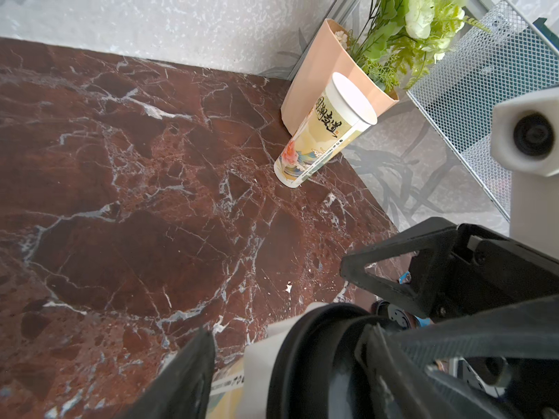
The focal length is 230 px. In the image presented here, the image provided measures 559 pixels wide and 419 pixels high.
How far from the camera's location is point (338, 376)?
0.083 m

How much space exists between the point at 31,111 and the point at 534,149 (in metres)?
0.400

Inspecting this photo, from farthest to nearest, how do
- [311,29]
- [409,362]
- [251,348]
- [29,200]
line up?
1. [311,29]
2. [29,200]
3. [251,348]
4. [409,362]

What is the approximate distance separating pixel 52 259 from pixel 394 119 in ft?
2.253

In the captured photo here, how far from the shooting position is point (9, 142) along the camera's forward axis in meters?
0.223

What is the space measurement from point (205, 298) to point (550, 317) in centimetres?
25.0

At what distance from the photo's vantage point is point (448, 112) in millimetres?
446

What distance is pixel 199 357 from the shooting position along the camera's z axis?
0.267ft

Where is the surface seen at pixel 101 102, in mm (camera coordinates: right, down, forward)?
(-217, -122, 296)

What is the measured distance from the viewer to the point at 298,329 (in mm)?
98

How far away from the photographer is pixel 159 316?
222mm

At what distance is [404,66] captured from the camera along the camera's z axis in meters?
0.456

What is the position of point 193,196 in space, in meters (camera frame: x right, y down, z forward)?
(-0.109, -0.016, 0.304)

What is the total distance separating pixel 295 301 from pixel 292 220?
12.5 centimetres

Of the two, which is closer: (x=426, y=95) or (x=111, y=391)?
(x=111, y=391)

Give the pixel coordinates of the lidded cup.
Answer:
[231, 387]

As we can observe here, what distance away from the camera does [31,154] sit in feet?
0.748

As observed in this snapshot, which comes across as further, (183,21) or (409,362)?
(183,21)
